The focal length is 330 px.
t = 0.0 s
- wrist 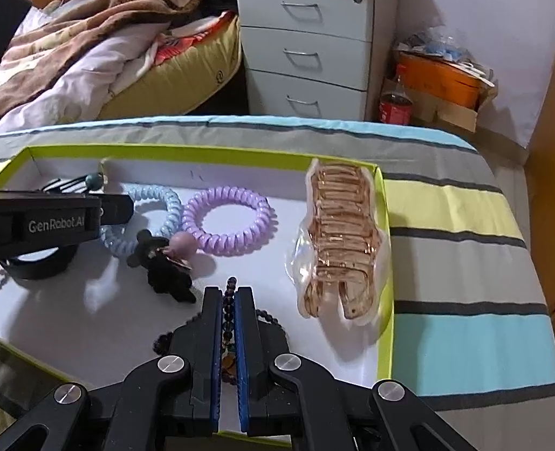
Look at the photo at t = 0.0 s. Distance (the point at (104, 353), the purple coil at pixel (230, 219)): 106 millimeters
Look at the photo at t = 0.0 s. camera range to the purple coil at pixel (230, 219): 200 millimeters
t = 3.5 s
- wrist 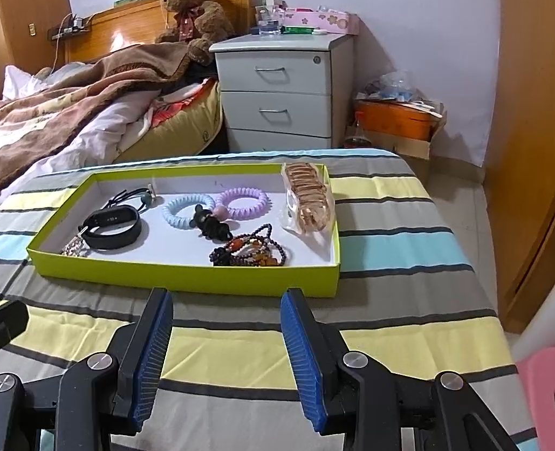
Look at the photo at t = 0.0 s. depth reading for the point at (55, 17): 1093 millimeters
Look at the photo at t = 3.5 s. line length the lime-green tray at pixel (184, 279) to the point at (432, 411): 203 millimeters
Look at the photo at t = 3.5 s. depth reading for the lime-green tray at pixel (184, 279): 239 millimeters
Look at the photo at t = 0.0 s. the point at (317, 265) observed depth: 124 millimeters
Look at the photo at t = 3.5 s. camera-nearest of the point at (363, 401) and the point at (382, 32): the point at (363, 401)
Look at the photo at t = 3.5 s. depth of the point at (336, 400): 73 millimeters
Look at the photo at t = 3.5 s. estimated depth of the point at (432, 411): 68 millimeters
